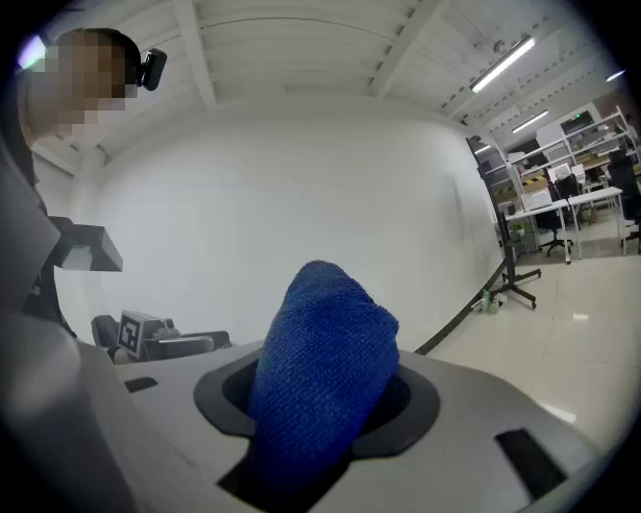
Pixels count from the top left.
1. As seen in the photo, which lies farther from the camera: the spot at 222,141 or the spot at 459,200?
spot at 459,200
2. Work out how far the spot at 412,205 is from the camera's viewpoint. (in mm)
1270
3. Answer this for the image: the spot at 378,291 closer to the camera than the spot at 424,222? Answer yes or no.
Yes
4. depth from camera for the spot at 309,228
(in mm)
1002
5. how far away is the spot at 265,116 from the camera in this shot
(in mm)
1016
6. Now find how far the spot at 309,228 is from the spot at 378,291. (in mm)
666
